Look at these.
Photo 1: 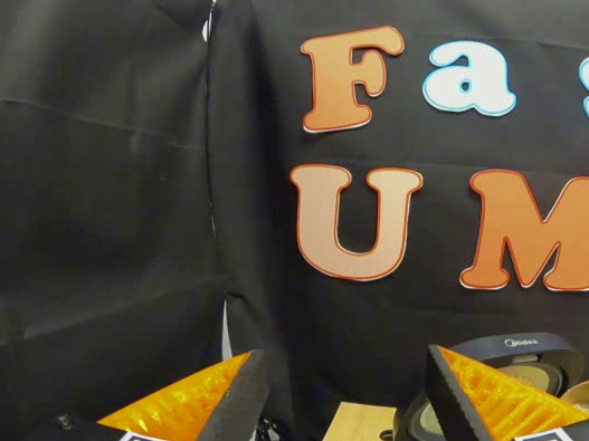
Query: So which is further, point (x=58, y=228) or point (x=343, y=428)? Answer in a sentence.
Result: In terms of distance to the camera, between point (x=58, y=228) and point (x=343, y=428) the larger belongs to point (x=343, y=428).
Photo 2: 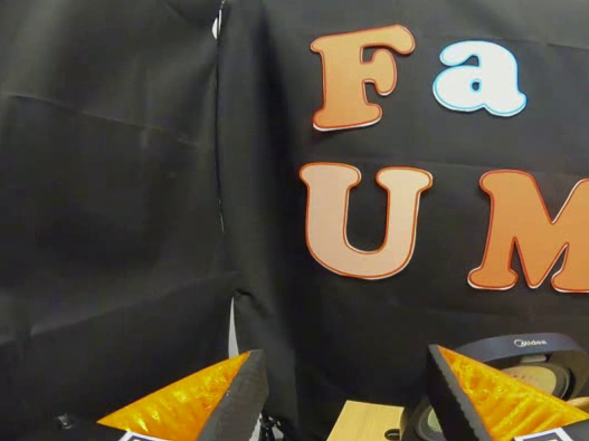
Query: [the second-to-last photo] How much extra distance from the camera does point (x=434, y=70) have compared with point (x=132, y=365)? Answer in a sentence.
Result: The camera's distance to point (x=434, y=70) is greater than its distance to point (x=132, y=365) by 14.5 centimetres.
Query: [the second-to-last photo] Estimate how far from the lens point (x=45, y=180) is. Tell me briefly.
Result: Point (x=45, y=180) sits 46.6 centimetres from the camera.
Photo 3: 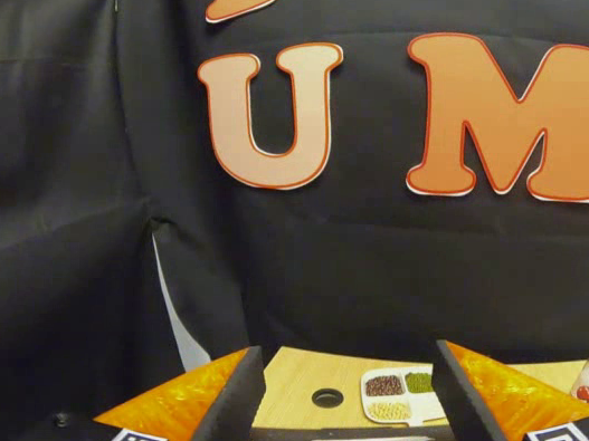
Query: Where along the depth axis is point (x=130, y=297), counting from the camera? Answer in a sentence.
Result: The distance from the camera to point (x=130, y=297) comes out to 78.5 centimetres.
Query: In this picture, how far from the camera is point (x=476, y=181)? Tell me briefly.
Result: The range from the camera to point (x=476, y=181) is 52.2 centimetres.
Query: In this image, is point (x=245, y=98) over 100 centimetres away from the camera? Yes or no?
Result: No.
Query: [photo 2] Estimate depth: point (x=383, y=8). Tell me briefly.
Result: Point (x=383, y=8) lies at roughly 80.6 centimetres from the camera.
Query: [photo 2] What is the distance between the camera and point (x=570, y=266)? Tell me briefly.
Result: Point (x=570, y=266) is at a depth of 63.7 centimetres.
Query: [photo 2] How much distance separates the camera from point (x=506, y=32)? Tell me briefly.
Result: Point (x=506, y=32) lies at roughly 67.4 centimetres from the camera.
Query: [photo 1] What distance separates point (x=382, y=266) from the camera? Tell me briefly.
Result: The camera sees point (x=382, y=266) at a depth of 82.2 centimetres.
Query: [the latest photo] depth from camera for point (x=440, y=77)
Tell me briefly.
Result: Point (x=440, y=77) appears at a camera distance of 48.8 centimetres.
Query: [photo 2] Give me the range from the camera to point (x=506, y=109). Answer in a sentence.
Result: From where the picture was taken, point (x=506, y=109) is about 69.4 centimetres away.
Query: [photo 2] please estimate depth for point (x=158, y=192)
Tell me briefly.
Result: The depth at point (x=158, y=192) is 75.2 centimetres.
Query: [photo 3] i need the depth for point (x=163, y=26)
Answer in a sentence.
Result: From where the picture was taken, point (x=163, y=26) is about 71.6 centimetres away.
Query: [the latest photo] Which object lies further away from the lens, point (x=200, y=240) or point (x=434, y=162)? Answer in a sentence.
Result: Of point (x=200, y=240) and point (x=434, y=162), the one farther from the camera is point (x=200, y=240).
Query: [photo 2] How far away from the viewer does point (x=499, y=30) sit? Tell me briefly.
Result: Measured from the camera, point (x=499, y=30) is 68.2 centimetres away.
